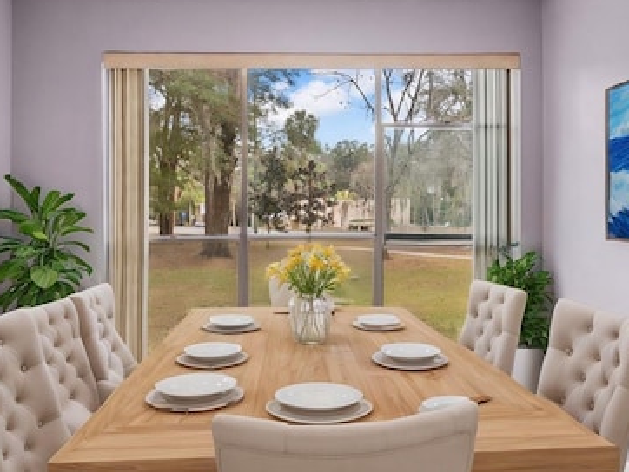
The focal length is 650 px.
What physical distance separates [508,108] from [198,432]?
354 cm

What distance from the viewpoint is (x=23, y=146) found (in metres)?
4.18

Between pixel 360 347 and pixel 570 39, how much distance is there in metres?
2.55

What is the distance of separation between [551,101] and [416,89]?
1.49 metres

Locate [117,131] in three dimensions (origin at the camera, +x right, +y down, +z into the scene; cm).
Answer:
(-128, -69, 428)

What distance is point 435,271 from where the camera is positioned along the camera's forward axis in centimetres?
659

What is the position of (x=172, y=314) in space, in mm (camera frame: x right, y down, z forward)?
(-1610, 895, 7543)

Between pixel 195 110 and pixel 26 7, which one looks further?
pixel 195 110

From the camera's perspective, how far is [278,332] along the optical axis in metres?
2.64

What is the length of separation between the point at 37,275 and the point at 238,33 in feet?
6.26

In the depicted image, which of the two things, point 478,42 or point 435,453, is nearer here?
point 435,453

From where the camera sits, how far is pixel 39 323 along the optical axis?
2147 millimetres

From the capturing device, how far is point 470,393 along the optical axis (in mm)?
1786

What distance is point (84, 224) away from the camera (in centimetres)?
419

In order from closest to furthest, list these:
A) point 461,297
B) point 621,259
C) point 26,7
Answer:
point 621,259
point 26,7
point 461,297

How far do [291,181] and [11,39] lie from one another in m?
2.64

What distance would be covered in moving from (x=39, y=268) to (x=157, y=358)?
1796 mm

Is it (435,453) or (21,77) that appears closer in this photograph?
(435,453)

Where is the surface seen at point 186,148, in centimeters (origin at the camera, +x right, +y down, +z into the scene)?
(-126, -87, 648)

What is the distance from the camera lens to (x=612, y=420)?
66.6 inches

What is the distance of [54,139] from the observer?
418cm

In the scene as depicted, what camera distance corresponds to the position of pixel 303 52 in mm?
4173

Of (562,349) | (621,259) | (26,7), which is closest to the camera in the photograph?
(562,349)
